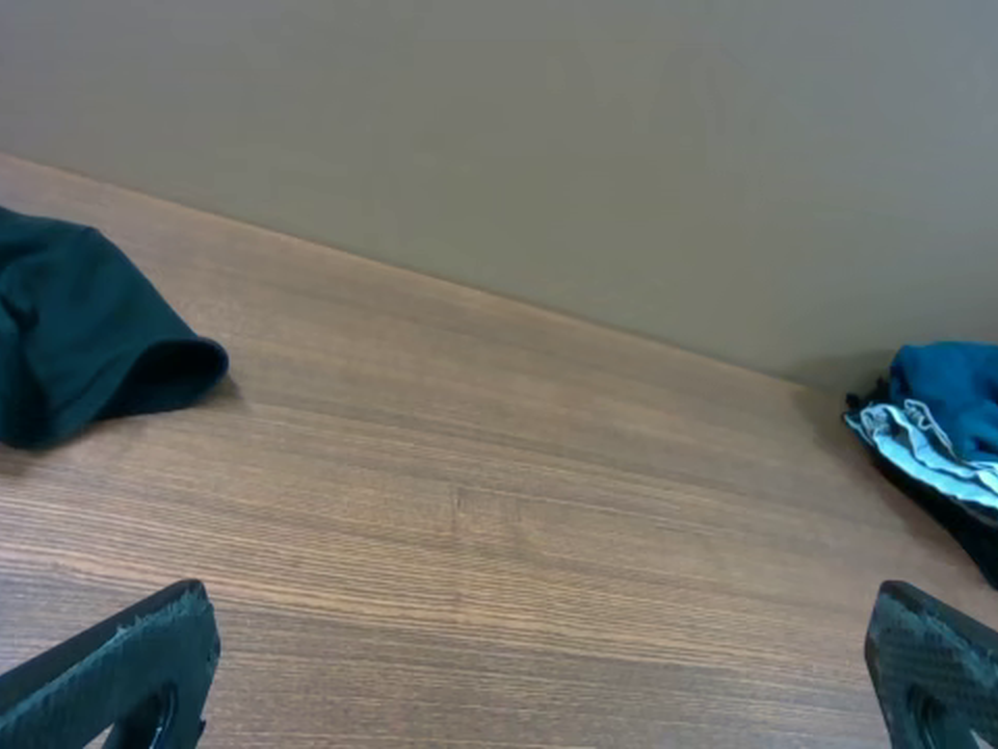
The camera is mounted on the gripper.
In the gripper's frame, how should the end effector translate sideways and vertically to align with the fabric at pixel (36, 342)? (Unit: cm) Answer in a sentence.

The gripper should go 26.5 centimetres to the left and 6.5 centimetres down.

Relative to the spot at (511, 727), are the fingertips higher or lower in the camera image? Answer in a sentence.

The fingertips are higher in the camera image.

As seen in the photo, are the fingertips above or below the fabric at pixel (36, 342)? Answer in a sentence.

The fingertips appear below the fabric at pixel (36, 342) in the photo.

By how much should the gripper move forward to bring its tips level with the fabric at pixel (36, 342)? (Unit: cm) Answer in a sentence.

The fabric at pixel (36, 342) lies ahead of the gripper tips, along the gripper axis, by 24.8 centimetres.

